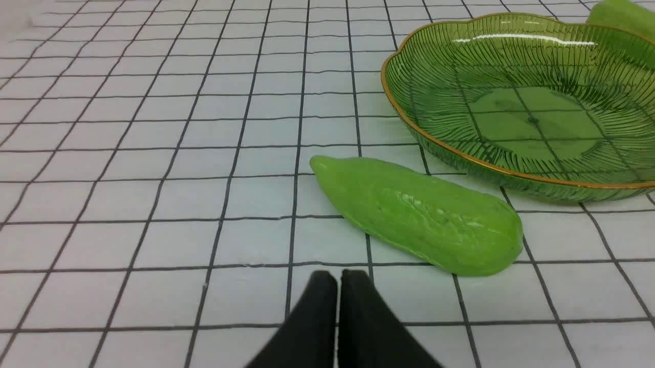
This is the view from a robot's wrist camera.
At what distance from the camera does the cucumber located at (419,216) appear?
[a] 548mm
[b] 249mm
[c] 113mm
-> [b]
Along the viewing direction, how far away is the spot at pixel (419,46)?
[a] 207mm
[b] 105mm
[c] 409mm
-> [c]
what is distance of the green plate located at (409,92) to the camera
[a] 142mm
[b] 236mm
[c] 649mm
[d] 391mm
-> [d]
How far away does the spot at pixel (301,35) sit from the point where this was shot?
[a] 506mm
[b] 1070mm
[c] 239mm
-> [a]
Please tell me the depth of the spot at pixel (349,266) as seen from the camera.
[a] 272mm
[b] 143mm
[c] 40mm
[d] 76mm
-> [a]
Which of the spot at pixel (376,76) and the spot at pixel (572,160) is the camera farther from?
[a] the spot at pixel (376,76)
[b] the spot at pixel (572,160)
-> [a]
which one closer to camera, the spot at pixel (455,313) or the spot at pixel (540,41)?
[a] the spot at pixel (455,313)
[b] the spot at pixel (540,41)
-> [a]
